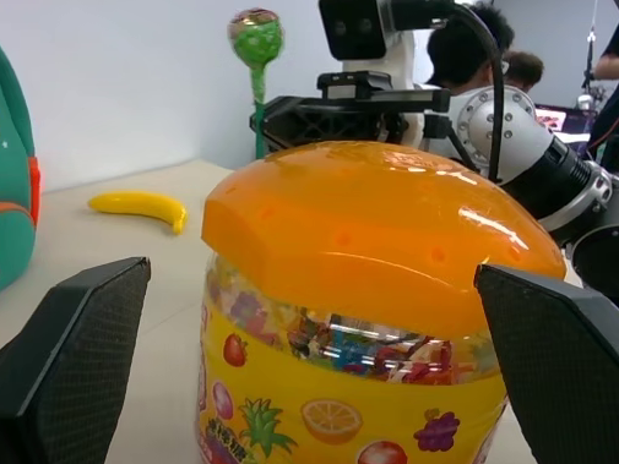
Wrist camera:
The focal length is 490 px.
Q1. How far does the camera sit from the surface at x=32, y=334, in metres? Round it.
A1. 0.06 m

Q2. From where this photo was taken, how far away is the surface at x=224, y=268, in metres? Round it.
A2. 0.17 m

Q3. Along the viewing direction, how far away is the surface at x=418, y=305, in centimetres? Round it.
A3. 13 cm

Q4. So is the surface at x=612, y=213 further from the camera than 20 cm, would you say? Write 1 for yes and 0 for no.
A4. 1

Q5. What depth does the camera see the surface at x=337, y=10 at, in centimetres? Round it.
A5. 29 cm

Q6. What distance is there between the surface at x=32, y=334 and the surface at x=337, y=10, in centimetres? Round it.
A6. 27 cm

